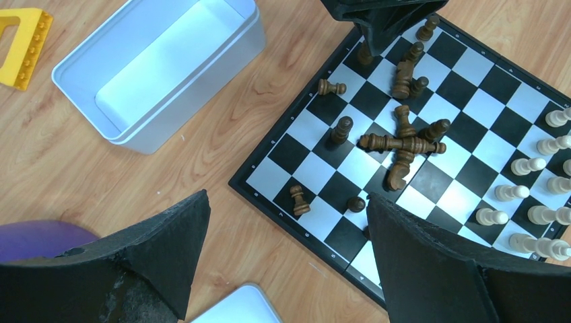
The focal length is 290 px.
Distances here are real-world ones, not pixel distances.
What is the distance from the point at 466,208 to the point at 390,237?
8.19 inches

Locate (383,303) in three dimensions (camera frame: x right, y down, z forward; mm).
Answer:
(86, 130, 269)

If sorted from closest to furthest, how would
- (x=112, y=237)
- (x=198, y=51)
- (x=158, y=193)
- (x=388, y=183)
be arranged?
(x=112, y=237) → (x=388, y=183) → (x=158, y=193) → (x=198, y=51)

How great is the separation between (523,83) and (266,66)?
270mm

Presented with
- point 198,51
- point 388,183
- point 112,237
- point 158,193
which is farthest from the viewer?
point 198,51

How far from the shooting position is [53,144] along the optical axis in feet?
1.06

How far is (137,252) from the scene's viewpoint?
7.8 cm

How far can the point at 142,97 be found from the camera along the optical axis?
32.5 cm

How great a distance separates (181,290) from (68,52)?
36.4cm

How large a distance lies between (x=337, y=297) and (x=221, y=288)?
11.6cm

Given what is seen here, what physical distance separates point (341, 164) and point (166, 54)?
23.4 cm

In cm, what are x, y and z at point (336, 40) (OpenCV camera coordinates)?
(5.1, -14.1, 32.8)

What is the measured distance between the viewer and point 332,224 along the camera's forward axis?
282mm

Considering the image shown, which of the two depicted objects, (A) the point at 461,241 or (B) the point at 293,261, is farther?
(B) the point at 293,261

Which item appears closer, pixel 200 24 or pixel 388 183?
pixel 388 183

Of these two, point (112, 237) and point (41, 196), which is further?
point (41, 196)

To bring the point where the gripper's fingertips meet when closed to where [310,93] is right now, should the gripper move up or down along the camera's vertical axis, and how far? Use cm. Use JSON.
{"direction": "up", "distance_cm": 9.0}

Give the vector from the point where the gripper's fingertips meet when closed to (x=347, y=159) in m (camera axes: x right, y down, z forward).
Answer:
(0.058, -0.023, 0.141)

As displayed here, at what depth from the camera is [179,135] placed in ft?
1.04

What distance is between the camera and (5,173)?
319 mm

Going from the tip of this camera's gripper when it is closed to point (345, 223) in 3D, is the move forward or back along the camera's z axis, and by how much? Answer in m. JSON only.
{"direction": "forward", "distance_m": 0.132}

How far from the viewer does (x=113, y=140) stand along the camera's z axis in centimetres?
25.9

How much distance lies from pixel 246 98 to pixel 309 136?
0.09m

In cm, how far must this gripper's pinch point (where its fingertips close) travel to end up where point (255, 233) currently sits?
16.3

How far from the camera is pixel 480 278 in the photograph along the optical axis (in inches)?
2.48

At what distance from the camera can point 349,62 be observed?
30.6 centimetres

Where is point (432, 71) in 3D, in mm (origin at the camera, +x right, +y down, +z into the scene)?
(148, -97, 301)
